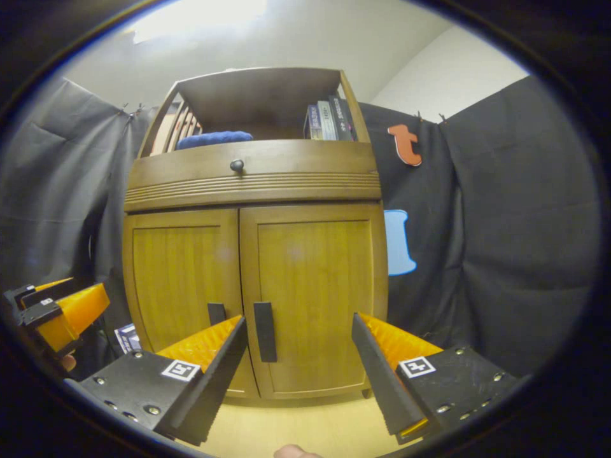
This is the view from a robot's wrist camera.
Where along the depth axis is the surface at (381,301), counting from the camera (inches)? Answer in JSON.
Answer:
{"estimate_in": 15}
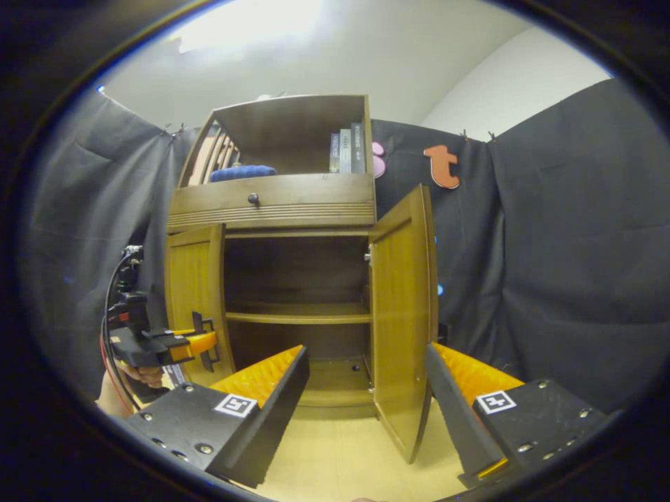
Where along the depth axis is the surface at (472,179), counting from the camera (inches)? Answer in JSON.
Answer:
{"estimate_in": 40}
